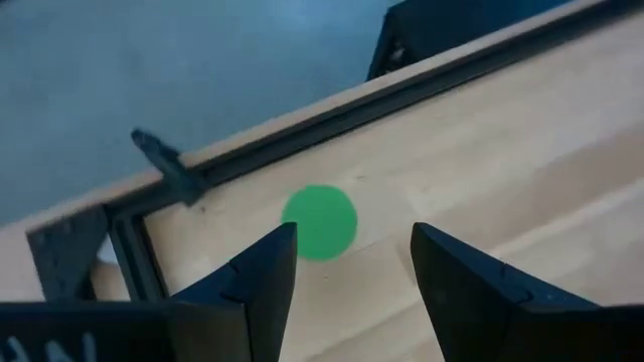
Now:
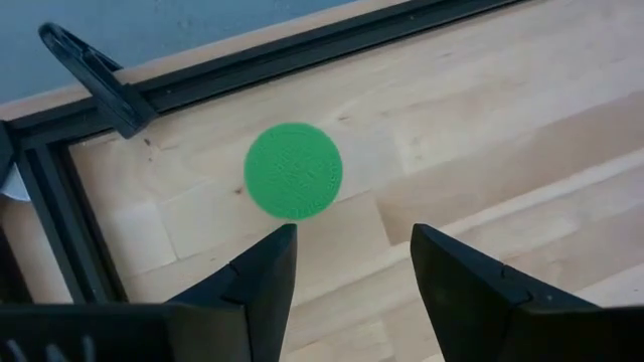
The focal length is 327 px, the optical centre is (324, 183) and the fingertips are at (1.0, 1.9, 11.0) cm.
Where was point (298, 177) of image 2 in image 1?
[323, 228]
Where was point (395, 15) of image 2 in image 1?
[400, 90]
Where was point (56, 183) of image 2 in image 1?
[136, 246]
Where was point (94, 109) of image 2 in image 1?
[164, 186]
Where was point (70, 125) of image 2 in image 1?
[148, 200]
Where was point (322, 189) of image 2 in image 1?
[342, 235]
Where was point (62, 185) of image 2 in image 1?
[140, 248]
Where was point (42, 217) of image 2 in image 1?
[125, 274]
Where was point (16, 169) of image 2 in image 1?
[108, 237]
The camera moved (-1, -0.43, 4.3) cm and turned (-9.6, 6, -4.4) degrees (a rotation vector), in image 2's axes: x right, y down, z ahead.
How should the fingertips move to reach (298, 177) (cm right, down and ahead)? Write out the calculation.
Match in image 1: (323, 228)
Lens distortion: small
Without the rotation = (323, 228) rotated by (9.6, -6, 4.4) degrees = (287, 172)
Parallax in x = 287 - 298 = -11 px
Pixels from centre = 287 - 324 = -37 px
Depth = (focal length * move right - pixels from centre * move ahead) / parallax = (327 * (-1) - (-37) * 4.3) / (-11) = (-327 - (-159.1)) / (-11) = -167.9 / (-11) = 15.3 cm
Right of the camera = (x - centre x) * depth / focal length = (298 - 324) * 15.3 / 327 = -1.2 cm
Down from the camera = (y - centre y) * depth / focal length = (177 - 183) * 15.3 / 327 = -0.3 cm
From the fingertips = (right, down, depth) - fingertips = (-1.2, -0.3, 15.3) - (1.0, 1.9, 11.0) = (-2.2, -2.2, 4.3) cm
Would closing now pinch that exact spot? no
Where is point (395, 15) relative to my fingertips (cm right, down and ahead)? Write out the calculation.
Match in image 1: (400, 90)
Lens distortion: small
Without the rotation = (400, 90) rotated by (9.6, -6, 4.4) degrees = (378, 35)
Parallax in y = 35 - 15 = 20 px
Pixels from centre = 35 - 183 = -148 px
Depth = (focal length * move down - pixels from centre * move ahead) / parallax = (327 * (-0.43) - (-148) * 4.3) / 20 = (-140.61 - (-636.4)) / 20 = 495.79 / 20 = 24.8 cm
Right of the camera ~ 5.5 cm
Down from the camera ~ -12.9 cm
From the fingertips = (right, down, depth) - fingertips = (5.5, -12.9, 24.8) - (1.0, 1.9, 11.0) = (4.5, -14.8, 13.8) cm
Would closing now pinch that exact spot? no
